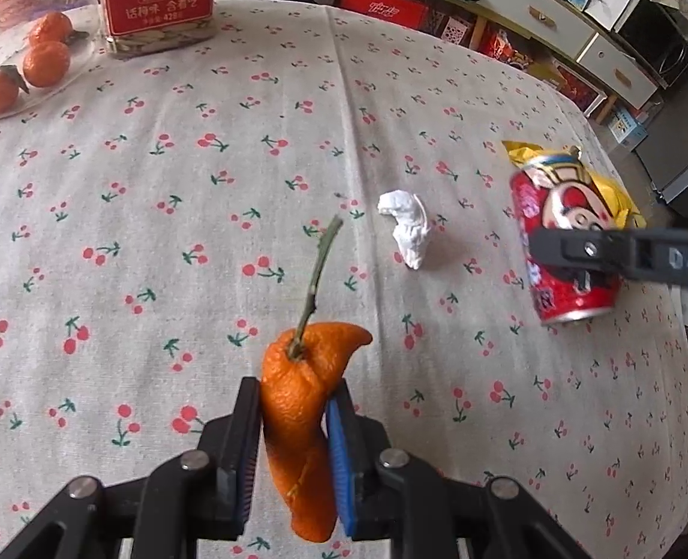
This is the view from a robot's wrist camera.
depth reading for pixel [454, 487]	0.07 m.
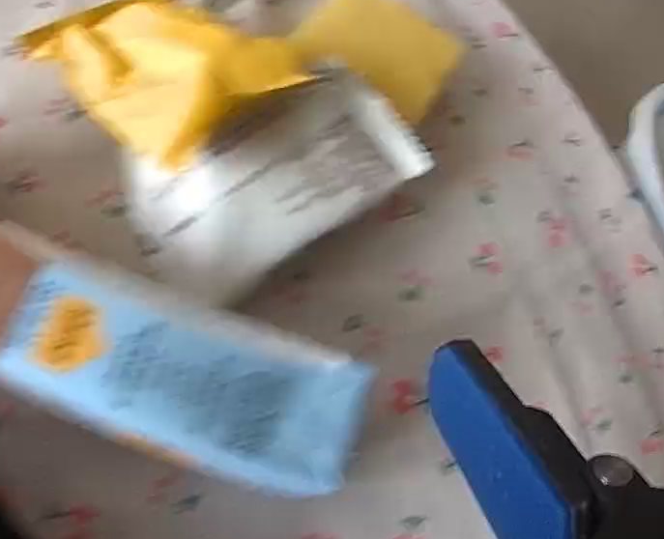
depth reading for pixel [276, 512]	0.18 m.
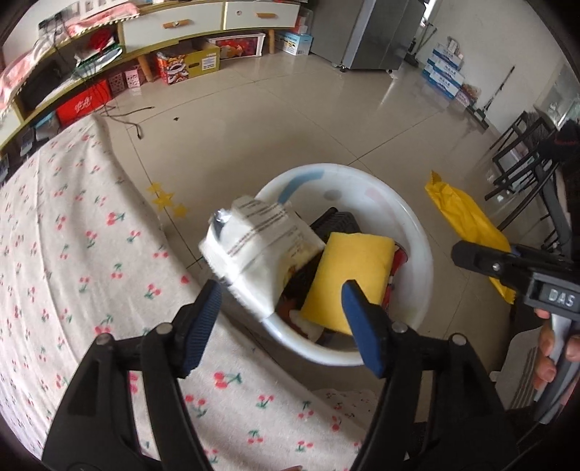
depth reading for pixel [270, 361]	0.13 m.
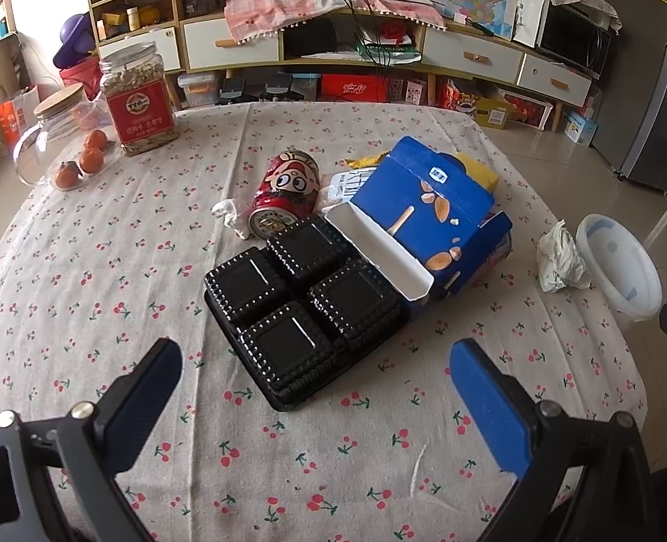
depth reading for pixel [106, 260]	0.26 m.
